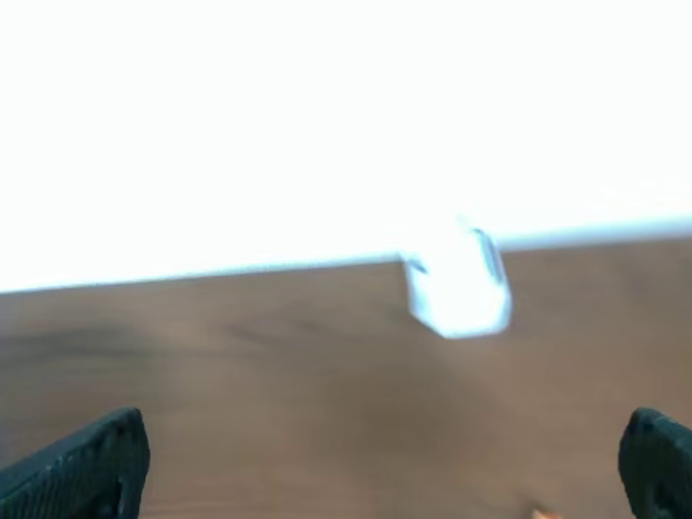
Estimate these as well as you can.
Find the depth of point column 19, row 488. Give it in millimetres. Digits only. 68
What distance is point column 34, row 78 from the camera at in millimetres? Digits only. 517
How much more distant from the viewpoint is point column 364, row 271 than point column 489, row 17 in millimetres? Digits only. 216
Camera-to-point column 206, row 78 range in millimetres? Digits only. 526
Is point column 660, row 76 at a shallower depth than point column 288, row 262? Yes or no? Yes.
